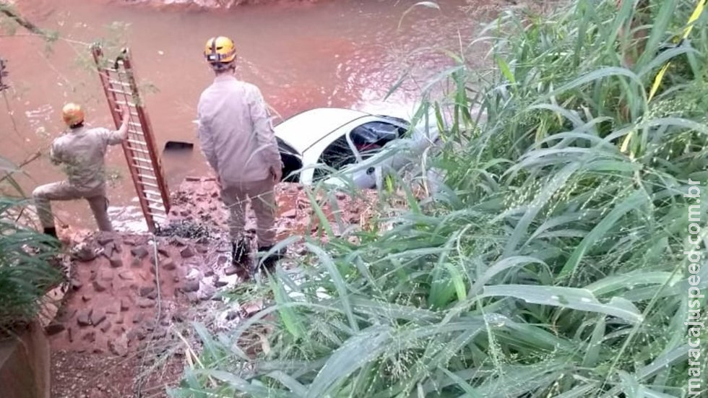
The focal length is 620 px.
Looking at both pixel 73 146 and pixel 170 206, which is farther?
pixel 170 206

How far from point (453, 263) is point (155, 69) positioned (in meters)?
9.83

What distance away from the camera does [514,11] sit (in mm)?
2189

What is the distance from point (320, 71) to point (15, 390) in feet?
25.2

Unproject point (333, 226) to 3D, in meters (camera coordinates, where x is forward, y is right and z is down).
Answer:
(2.01, -0.07, 0.09)

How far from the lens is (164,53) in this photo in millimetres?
10742

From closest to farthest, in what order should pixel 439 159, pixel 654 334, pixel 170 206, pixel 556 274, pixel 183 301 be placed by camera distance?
1. pixel 654 334
2. pixel 556 274
3. pixel 439 159
4. pixel 183 301
5. pixel 170 206

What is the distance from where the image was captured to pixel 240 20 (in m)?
11.7

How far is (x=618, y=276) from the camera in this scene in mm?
1067

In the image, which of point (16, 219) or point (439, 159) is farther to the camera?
point (16, 219)

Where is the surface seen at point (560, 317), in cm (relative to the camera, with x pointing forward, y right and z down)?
(118, 39, 22)

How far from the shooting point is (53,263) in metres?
3.48

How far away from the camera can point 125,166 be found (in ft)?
25.3

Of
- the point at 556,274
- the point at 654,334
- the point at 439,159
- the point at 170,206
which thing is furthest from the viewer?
the point at 170,206

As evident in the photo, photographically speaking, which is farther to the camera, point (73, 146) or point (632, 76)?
point (73, 146)

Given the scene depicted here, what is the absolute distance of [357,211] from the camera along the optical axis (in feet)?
6.67

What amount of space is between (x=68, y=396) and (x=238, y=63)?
25.9 feet

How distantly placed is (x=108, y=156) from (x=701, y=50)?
24.8 ft

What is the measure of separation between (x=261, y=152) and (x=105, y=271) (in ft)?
4.14

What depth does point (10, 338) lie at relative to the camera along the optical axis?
8.93ft

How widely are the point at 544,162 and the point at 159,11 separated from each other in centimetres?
1203

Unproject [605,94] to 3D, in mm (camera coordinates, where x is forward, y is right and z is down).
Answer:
(1580, 636, -263)

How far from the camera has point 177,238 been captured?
14.7 feet
